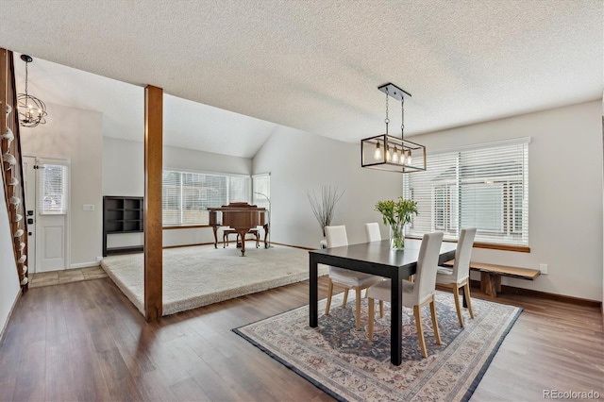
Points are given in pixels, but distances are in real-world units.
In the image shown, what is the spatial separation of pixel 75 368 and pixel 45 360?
326 mm

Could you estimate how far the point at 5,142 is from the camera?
108 inches

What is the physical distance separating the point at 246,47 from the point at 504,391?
3096 mm

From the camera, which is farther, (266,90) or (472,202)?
(472,202)

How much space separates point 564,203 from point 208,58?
4.49 metres

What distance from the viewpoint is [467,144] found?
4.46 meters

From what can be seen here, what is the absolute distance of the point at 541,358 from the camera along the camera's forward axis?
2.31 metres

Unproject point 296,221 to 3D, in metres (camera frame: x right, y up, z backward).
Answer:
(-0.14, -0.53, -7.63)

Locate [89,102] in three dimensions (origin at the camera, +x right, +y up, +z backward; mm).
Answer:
(-3921, 1817, -5340)

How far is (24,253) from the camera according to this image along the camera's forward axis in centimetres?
416

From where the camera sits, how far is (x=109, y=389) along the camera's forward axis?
6.28ft

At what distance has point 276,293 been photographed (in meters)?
3.97

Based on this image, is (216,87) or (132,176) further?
(132,176)

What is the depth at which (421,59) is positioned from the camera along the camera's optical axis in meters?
2.53

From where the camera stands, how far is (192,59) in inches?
100

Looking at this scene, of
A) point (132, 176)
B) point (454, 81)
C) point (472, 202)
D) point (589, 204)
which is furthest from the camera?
point (132, 176)

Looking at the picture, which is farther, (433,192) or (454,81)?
(433,192)

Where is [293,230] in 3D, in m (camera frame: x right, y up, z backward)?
(-0.24, -0.79, -7.73)

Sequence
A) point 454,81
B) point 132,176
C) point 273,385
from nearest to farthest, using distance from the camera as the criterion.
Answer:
point 273,385
point 454,81
point 132,176

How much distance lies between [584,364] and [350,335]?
1772mm

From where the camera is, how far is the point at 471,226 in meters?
4.44

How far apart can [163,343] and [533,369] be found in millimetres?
2953

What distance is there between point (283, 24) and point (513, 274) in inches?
156
